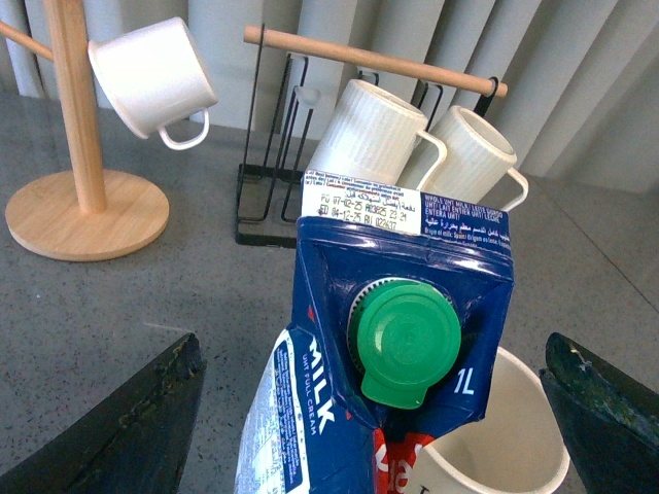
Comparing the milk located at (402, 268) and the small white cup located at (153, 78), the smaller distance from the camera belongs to the milk.
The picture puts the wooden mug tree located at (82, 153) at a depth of 32.5 centimeters.
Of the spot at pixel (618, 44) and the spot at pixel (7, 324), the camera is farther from the spot at pixel (618, 44).
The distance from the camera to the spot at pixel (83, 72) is 29.1 centimeters.
